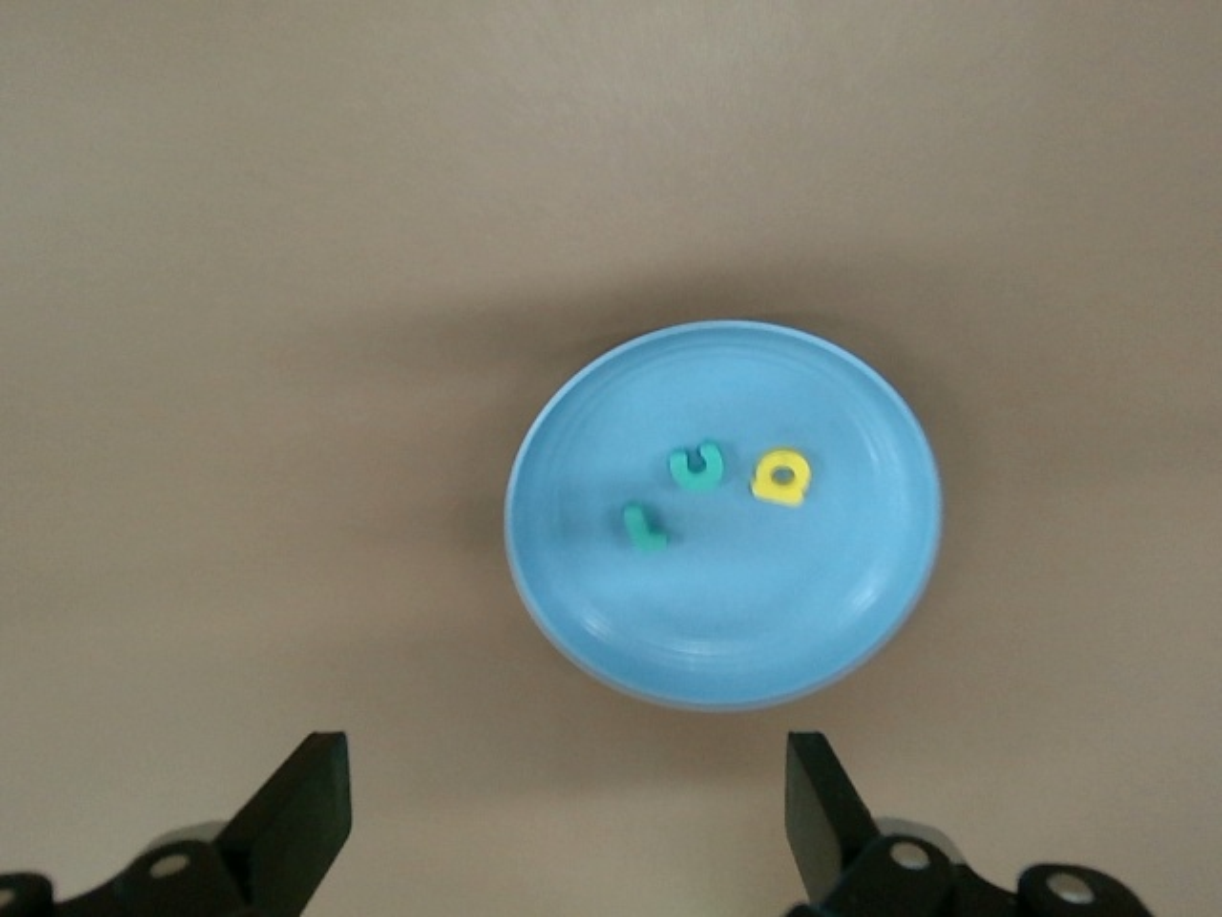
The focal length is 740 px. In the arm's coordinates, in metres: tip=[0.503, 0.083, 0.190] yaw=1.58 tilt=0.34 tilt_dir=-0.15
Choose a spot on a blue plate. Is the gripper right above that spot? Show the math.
Blue plate: at (701, 593)
Where the gripper would land: (616, 432)
Error right in the image ≈ 0.041 m
Error up in the image ≈ -0.084 m
Image right, in the arm's axes = (cos(yaw), sin(yaw)) = (cos(1.58), sin(1.58)) = (-0.009, 1.000)
Image up, in the arm's axes = (-sin(yaw), cos(yaw)) = (-1.000, -0.009)
Move = error right × image right + error up × image up = 0.041 × (-0.009, 1.000) + (-0.084) × (-1.000, -0.009) = (0.084, 0.042) m
New position = tip + move = (0.503, 0.083) + (0.084, 0.042) = (0.587, 0.125) m
Distance to move = √(0.084² + 0.042²) = 0.094 m
Lined up (within 0.02 m)? 0.094 ≥ 0.02, so no
